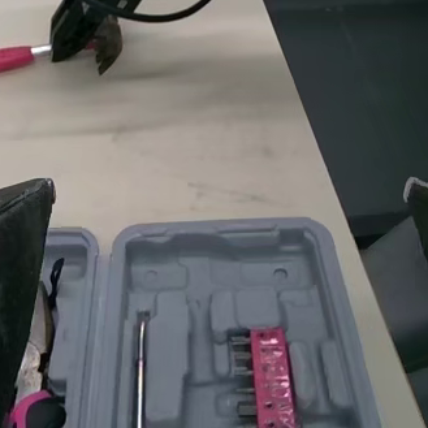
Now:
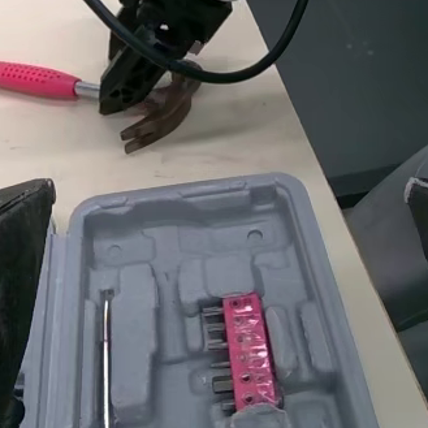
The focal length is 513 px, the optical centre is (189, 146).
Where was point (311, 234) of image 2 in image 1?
[334, 278]
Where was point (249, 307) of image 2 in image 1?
[274, 340]
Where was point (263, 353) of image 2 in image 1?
[285, 383]
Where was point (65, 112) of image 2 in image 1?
[108, 141]
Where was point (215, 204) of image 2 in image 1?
[246, 242]
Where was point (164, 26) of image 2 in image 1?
moved
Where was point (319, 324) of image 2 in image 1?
[338, 361]
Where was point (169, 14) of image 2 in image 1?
moved
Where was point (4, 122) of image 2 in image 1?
[51, 146]
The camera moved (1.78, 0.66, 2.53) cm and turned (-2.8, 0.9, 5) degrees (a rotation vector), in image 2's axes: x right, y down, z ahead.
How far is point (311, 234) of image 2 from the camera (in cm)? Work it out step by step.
Same point in image 1: (334, 278)
Lens distortion: small
Corrected for the turn = (334, 278) rotated by (2.8, -0.9, -5) degrees = (334, 239)
Parallax in x = 334 − 311 = 23 px
Pixels from centre = 334 − 189 = 145 px
Depth = (focal length × move right − pixels from centre × move ahead) / parallax = (513 × 1.78 − 145 × 2.53) / 23 = (913.14 − 366.85) / 23 = 546.29 / 23 = 23.8 cm
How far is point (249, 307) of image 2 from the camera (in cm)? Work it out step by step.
Same point in image 1: (274, 340)
Lens distortion: small
Corrected for the turn = (274, 340) rotated by (2.8, -0.9, -5) degrees = (280, 304)
Parallax in x = 280 − 249 = 31 px
Pixels from centre = 280 − 189 = 91 px
Depth = (focal length × move right − pixels from centre × move ahead) / parallax = (513 × 1.78 − 91 × 2.53) / 31 = (913.14 − 230.23) / 31 = 682.91 / 31 = 22.0 cm
